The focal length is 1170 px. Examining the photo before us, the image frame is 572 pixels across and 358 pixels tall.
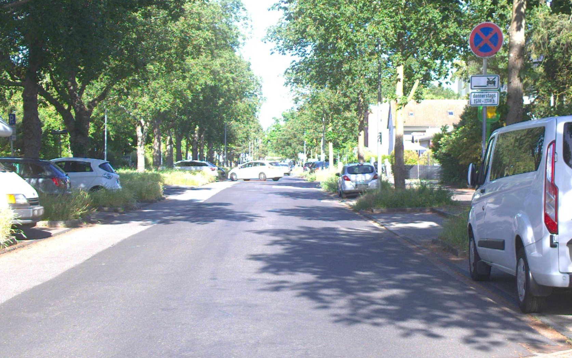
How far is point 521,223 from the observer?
12489 mm

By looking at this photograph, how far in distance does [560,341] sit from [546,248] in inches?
41.2

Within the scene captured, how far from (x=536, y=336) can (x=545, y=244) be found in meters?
1.01

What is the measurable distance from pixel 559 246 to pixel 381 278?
5.01 metres

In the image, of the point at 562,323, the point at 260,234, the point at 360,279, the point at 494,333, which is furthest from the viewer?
the point at 260,234

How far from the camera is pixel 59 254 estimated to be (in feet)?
62.3

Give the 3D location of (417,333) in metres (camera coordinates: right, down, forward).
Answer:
(1.22, 1.41, 10.85)

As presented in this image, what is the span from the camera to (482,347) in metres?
10.1

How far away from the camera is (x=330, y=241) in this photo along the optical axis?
23282mm

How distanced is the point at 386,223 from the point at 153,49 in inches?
575

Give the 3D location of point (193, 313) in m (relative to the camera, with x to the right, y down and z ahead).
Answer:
(-0.94, 1.35, 11.85)

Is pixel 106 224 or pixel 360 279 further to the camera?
pixel 106 224

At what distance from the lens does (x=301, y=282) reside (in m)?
15.1

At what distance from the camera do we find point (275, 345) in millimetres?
9711

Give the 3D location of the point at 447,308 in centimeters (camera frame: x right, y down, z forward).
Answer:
(177, 140, 1287)

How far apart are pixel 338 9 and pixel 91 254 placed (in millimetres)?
19041

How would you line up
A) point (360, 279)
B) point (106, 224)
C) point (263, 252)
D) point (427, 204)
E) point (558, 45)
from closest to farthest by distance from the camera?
point (360, 279)
point (263, 252)
point (106, 224)
point (427, 204)
point (558, 45)

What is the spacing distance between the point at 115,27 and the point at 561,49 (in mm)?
20153

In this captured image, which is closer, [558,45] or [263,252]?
[263,252]

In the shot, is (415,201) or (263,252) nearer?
(263,252)

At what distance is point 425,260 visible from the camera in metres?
19.8

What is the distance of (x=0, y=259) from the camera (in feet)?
61.0

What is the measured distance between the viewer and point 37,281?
1500 centimetres
